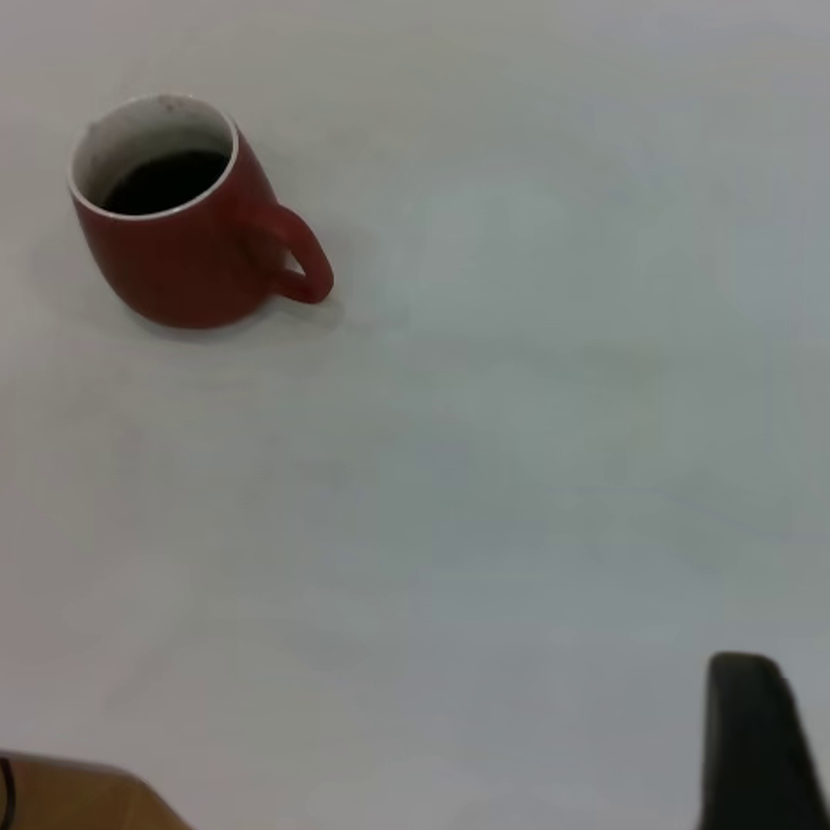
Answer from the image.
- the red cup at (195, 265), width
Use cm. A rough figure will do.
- Roughly 9 cm.
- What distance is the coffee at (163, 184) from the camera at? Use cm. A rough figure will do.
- Roughly 54 cm.
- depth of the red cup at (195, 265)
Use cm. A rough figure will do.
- Roughly 52 cm.
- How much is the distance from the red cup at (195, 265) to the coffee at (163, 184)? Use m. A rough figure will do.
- Roughly 0.05 m.
